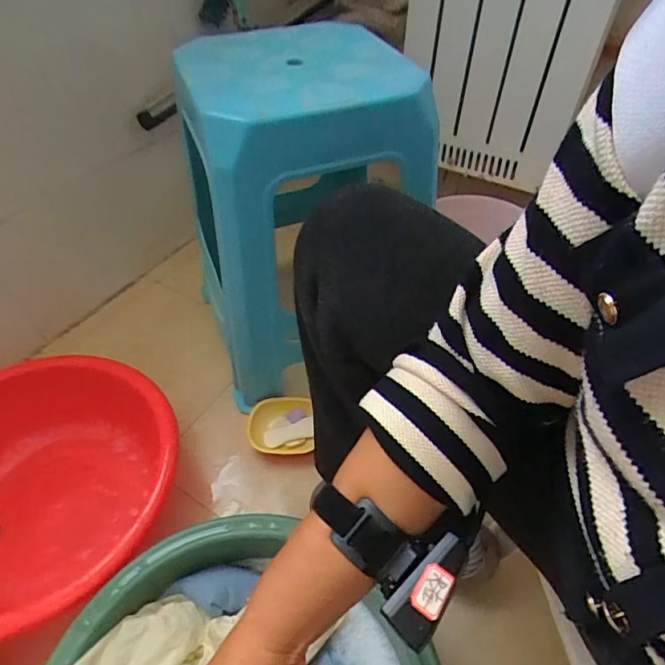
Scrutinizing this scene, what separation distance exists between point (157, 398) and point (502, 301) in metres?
0.56

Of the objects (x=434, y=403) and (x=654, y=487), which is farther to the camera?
(x=434, y=403)

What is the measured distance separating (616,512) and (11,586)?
0.72 meters

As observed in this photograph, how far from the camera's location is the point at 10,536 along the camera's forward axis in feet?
2.11

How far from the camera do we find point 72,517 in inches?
26.14

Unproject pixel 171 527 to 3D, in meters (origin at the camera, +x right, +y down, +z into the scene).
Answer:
(-0.228, 0.276, 0.651)

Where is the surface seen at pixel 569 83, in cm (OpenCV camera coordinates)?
(41.0, -43.0, 79.6)

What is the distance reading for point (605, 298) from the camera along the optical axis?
0.19 m

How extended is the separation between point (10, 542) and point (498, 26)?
109.1 cm

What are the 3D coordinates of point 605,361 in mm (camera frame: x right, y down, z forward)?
(116, 13, 196)

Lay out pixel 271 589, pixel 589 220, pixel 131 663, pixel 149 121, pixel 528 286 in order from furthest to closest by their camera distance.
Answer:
pixel 149 121
pixel 131 663
pixel 271 589
pixel 528 286
pixel 589 220

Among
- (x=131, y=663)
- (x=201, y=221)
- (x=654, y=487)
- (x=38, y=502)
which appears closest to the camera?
(x=654, y=487)

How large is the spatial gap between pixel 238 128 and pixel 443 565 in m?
0.45

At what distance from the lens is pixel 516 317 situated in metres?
0.26

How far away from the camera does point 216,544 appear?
0.51 m

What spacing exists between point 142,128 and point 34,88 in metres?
0.18

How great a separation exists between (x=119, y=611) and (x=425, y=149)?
62.3 centimetres

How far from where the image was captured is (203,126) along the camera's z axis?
521 mm

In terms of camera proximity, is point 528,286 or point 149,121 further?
point 149,121

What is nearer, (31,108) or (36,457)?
(36,457)

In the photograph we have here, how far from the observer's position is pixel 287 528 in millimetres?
510

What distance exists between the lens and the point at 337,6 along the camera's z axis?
0.85 metres

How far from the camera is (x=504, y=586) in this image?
583 mm
